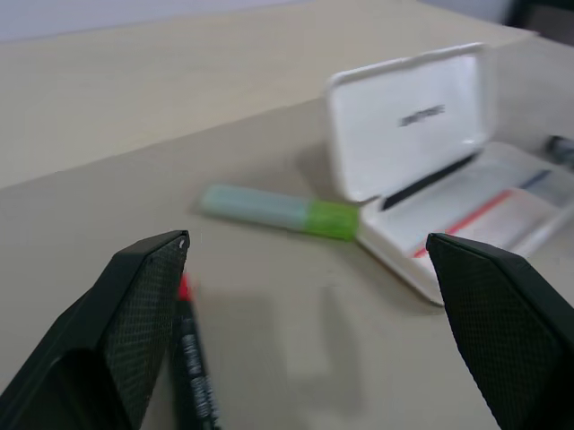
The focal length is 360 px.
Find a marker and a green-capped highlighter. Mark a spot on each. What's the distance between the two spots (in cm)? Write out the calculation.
Marker: pixel (195, 407), depth ≈ 14.5 cm
Green-capped highlighter: pixel (314, 217), depth ≈ 23.7 cm
Difference across the image ≈ 9.7 cm
Depth difference = 23.7 - 14.5 = 9.2 cm
Straight-line distance = √(difference across the image² + depth difference²) = √(9.7² + 9.2²) = 13.4 cm
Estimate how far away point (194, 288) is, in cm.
20.1
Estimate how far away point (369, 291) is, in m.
0.207
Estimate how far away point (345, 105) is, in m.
0.234
